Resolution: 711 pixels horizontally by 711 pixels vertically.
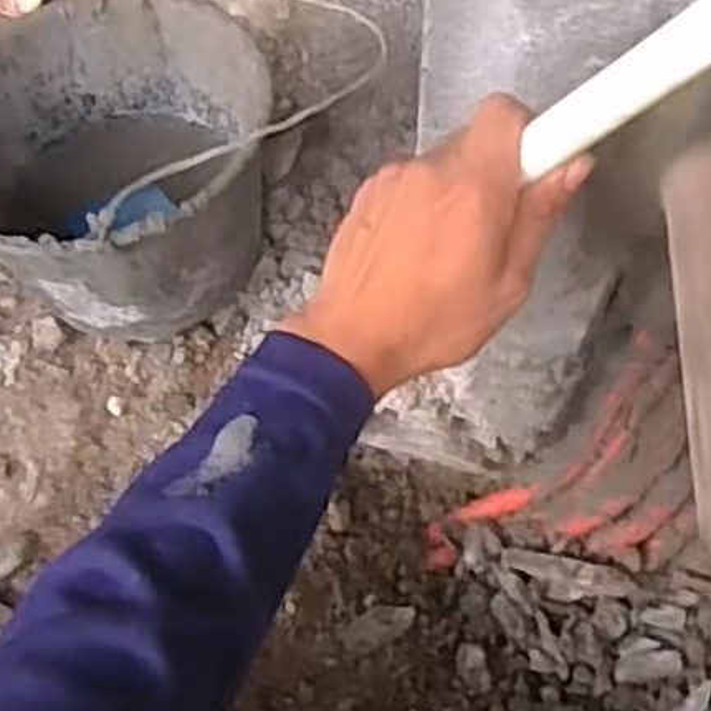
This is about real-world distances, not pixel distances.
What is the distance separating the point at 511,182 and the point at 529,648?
578 mm

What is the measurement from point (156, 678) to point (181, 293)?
0.465 m

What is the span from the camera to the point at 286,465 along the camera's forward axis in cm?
40.3

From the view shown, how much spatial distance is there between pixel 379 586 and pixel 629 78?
59.8 centimetres

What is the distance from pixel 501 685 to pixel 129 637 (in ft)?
1.867

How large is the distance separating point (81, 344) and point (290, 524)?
495 millimetres

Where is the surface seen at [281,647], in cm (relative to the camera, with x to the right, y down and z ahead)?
(-5.6, 22.3, 81.5)

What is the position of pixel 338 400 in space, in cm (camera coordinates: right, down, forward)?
(-0.7, 1.8, 42.0)

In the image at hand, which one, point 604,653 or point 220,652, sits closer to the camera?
point 220,652

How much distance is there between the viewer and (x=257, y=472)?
39.6 centimetres

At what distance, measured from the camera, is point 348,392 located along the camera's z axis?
42.4 centimetres

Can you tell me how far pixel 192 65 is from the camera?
839mm

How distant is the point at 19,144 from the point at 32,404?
21.3 centimetres

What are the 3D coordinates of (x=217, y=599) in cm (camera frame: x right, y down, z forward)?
(-5.0, 8.9, 38.9)

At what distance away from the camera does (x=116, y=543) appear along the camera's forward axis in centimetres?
38.8

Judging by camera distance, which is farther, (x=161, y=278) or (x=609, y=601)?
(x=609, y=601)

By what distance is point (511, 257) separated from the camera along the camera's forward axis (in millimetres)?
424

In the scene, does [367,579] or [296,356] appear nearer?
[296,356]

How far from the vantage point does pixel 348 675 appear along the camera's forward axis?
0.824 meters

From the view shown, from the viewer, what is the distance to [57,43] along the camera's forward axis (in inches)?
32.50

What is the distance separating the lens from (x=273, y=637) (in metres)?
0.817

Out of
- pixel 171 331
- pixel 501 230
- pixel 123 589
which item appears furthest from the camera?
pixel 171 331

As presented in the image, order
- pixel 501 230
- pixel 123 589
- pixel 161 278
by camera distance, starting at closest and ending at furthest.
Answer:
pixel 123 589 → pixel 501 230 → pixel 161 278
